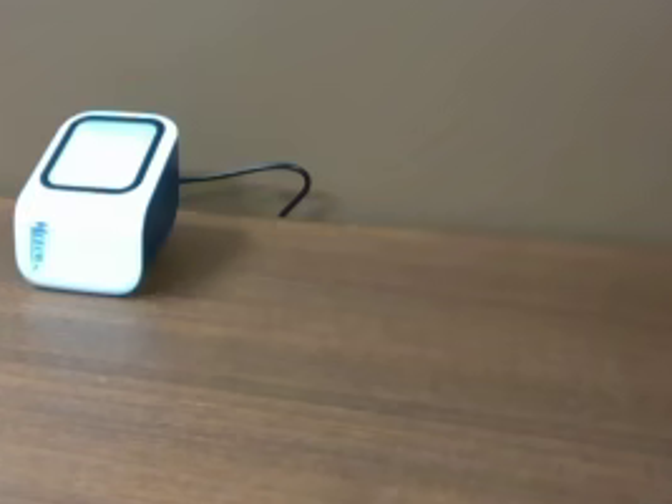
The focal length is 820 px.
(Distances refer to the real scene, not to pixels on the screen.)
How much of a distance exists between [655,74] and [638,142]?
48 millimetres

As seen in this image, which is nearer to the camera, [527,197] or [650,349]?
[650,349]

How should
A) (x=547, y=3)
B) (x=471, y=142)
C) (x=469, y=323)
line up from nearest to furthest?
1. (x=469, y=323)
2. (x=547, y=3)
3. (x=471, y=142)

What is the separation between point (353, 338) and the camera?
48.3 centimetres

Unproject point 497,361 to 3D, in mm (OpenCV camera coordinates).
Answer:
(87, 61, 468)

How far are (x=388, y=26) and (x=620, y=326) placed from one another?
0.818 feet

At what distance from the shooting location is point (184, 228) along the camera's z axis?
61.3 cm

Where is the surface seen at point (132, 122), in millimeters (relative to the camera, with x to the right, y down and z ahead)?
(-144, -91, 562)

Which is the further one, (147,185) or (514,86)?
(514,86)

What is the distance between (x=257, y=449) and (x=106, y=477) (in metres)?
0.072

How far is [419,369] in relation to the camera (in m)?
0.459

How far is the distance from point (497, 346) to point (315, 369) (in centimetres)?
10.7

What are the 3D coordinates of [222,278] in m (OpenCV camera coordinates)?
(-0.077, 0.018, 0.544)

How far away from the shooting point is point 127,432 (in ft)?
1.294

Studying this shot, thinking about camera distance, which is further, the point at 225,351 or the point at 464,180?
the point at 464,180

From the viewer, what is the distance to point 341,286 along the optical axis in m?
0.540

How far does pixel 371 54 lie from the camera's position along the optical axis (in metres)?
0.587

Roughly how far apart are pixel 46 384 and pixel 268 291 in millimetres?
159

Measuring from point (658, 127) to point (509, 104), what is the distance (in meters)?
0.099

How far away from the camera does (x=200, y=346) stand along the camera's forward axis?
1.529 ft

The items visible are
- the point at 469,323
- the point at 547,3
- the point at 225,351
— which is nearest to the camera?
the point at 225,351

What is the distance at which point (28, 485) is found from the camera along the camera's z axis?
35.7 centimetres

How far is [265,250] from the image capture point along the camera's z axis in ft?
1.910
